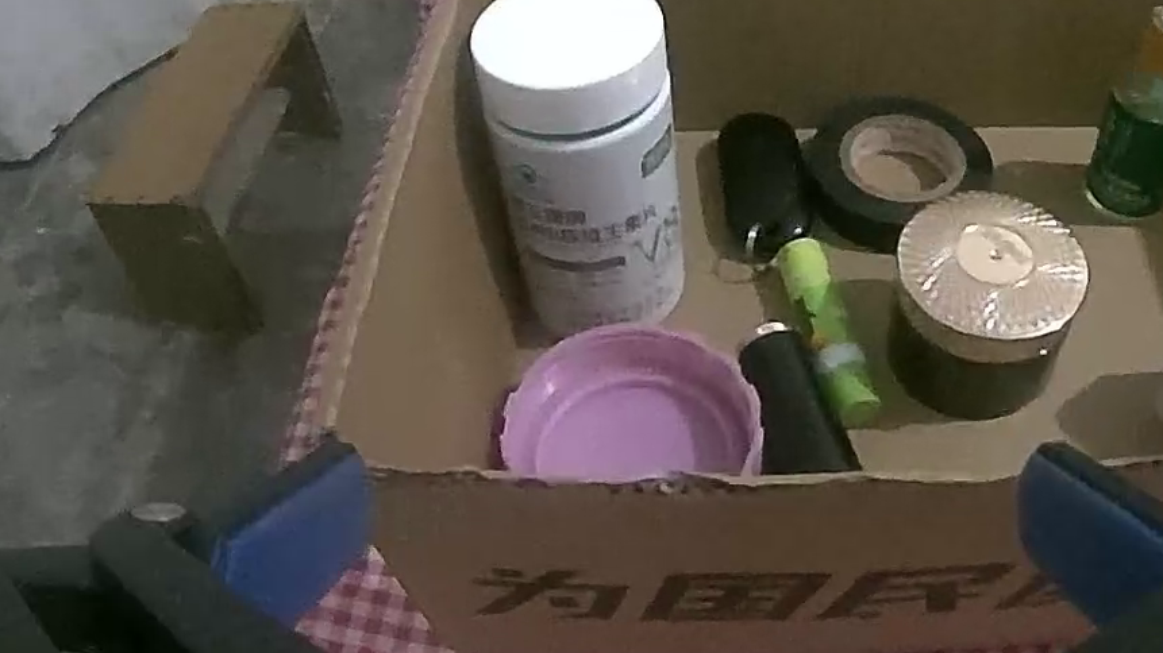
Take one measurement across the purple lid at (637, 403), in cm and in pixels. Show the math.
True span ≈ 7.2 cm
Endpoints: (505, 403), (758, 403)
Span in the image = 758 - 505 = 253 px
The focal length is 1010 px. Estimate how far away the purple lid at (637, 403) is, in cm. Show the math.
Depth = focal length × true span / span in the image = 1010 × 7.2 / 253 = 28.7 cm
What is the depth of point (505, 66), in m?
0.25
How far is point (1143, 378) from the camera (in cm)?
30.4
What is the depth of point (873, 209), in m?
0.34
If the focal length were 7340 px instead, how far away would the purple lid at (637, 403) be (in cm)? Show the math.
Depth = focal length × true span / span in the image = 7340 × 7.2 / 253 = 208.9 cm
